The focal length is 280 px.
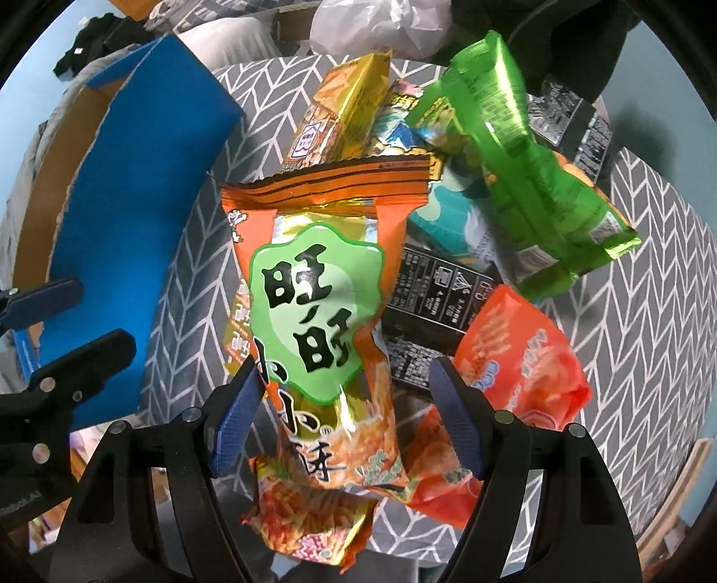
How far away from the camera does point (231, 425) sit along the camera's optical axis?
7.4cm

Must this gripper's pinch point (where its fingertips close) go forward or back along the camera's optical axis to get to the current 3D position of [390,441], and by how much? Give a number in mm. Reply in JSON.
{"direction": "back", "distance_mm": 24}

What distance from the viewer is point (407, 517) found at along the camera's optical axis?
0.143 m

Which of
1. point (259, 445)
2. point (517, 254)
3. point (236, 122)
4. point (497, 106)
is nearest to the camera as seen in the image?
point (497, 106)

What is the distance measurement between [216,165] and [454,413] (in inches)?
9.26

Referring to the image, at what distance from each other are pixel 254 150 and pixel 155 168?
3.11 inches

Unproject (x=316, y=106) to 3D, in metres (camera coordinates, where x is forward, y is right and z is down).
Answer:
(0.138, -0.018, -0.109)

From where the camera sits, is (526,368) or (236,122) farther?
(236,122)

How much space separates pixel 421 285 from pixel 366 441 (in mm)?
76

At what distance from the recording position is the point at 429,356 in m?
0.132

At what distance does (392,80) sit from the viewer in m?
0.172

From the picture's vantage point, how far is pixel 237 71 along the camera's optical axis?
206 millimetres

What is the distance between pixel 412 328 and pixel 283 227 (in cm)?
7.9

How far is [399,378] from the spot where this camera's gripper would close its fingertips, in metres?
0.028

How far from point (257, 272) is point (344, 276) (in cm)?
3.0

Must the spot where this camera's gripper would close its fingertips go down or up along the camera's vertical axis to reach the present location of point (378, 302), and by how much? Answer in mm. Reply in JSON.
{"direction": "up", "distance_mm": 32}

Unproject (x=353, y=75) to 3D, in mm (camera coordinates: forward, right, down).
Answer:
(124, 4, -123)

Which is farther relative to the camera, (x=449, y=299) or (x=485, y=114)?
(x=449, y=299)

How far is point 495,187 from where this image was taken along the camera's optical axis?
0.332 feet

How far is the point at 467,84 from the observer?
0.096 metres

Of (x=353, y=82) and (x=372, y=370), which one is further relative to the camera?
(x=353, y=82)

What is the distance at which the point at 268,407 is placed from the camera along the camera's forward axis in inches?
6.73

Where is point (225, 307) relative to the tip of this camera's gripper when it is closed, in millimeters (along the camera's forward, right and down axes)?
(53, -87, -24)

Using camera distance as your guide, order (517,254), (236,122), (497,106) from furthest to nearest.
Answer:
(236,122), (517,254), (497,106)

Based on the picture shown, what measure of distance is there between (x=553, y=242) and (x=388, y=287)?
8.0 centimetres

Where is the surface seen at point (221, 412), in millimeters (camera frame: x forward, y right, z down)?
(74, -39, 38)

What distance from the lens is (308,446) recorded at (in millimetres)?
90
